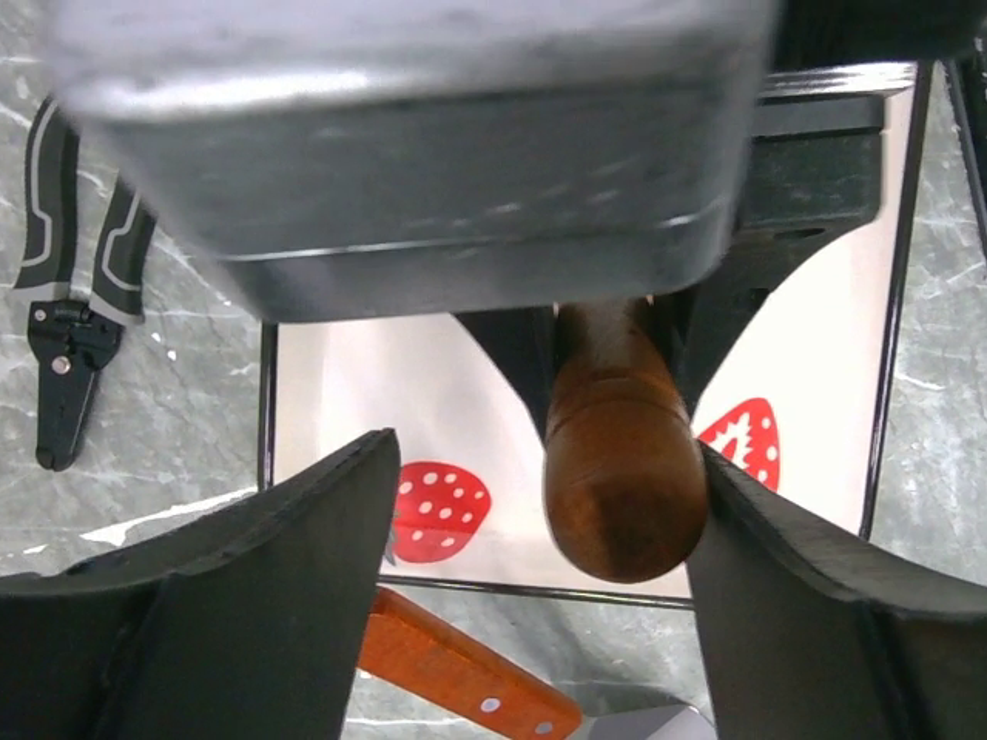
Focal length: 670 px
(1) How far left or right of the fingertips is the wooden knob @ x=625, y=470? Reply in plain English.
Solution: With respect to the gripper tips, the lateral displacement of the wooden knob @ x=625, y=470 is 1.6 centimetres right.
